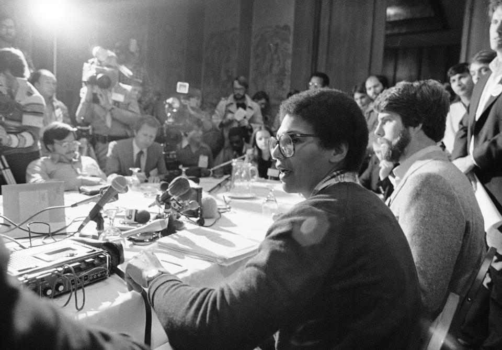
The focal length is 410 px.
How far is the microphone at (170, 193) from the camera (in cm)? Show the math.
Edge pixels: (148, 206), (188, 180)
Physical span across the line of sight ≈ 20.5 cm
Span in the image = √((188 − 148)² + (206 − 180)²) = 48 px
Depth = focal length × physical span ÷ span in the image = 410 × 20.5 ÷ 48 = 175.1 cm
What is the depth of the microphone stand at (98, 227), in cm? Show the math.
Edge pixels: (97, 213), (98, 237)
Physical span across the line of sight ≈ 9.7 cm
Span in the image = √((98 − 97)² + (237 − 213)²) = 24 px
Depth = focal length × physical span ÷ span in the image = 410 × 9.7 ÷ 24 = 165.7 cm
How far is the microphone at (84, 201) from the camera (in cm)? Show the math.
Edge pixels: (70, 205), (100, 197)
Physical span across the line of sight ≈ 12.6 cm
Span in the image = √((100 − 70)² + (205 − 197)²) = 31 px
Depth = focal length × physical span ÷ span in the image = 410 × 12.6 ÷ 31 = 166.6 cm
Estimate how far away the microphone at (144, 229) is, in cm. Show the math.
Edge pixels: (121, 232), (168, 223)
Physical span across the line of sight ≈ 19.5 cm
Span in the image = √((168 − 121)² + (232 − 223)²) = 48 px
Depth = focal length × physical span ÷ span in the image = 410 × 19.5 ÷ 48 = 166.6 cm
